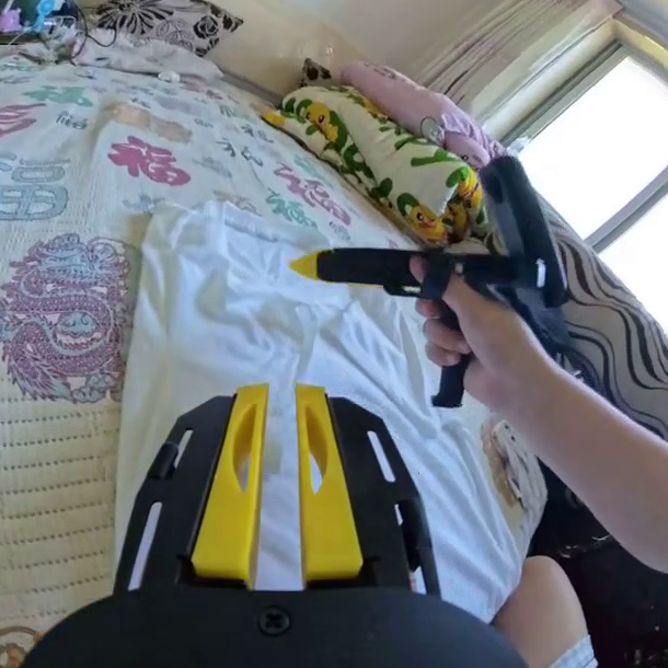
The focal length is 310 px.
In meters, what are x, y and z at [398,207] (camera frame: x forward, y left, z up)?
(0.979, -0.218, 0.416)

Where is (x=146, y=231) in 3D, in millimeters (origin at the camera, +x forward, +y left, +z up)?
(241, 166, 100)

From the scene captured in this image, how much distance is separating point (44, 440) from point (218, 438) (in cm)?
11.2

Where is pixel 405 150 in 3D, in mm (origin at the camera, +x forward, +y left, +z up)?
(894, -242, 583)

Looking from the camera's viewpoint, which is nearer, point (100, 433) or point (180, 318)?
point (100, 433)

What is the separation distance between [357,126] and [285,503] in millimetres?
1115

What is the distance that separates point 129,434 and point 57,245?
0.533 feet

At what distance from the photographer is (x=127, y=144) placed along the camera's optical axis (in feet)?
1.012

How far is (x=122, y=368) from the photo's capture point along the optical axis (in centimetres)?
15.6

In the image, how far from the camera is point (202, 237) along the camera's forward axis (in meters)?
0.287

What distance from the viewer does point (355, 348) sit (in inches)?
13.19

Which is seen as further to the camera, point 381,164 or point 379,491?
point 381,164

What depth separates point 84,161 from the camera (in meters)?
0.239

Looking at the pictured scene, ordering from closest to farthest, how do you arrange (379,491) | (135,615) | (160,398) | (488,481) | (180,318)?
(135,615)
(379,491)
(160,398)
(180,318)
(488,481)

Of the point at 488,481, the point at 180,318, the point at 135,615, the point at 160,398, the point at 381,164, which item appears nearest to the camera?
the point at 135,615

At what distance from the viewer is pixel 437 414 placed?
384 mm

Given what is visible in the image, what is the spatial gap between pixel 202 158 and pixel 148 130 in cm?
10.3

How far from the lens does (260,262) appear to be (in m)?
0.322

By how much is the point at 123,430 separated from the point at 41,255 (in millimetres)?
151

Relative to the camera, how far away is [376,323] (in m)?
0.409

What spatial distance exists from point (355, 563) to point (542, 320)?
770 mm

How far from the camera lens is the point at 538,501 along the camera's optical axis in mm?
416

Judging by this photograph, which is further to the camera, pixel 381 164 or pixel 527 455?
pixel 381 164
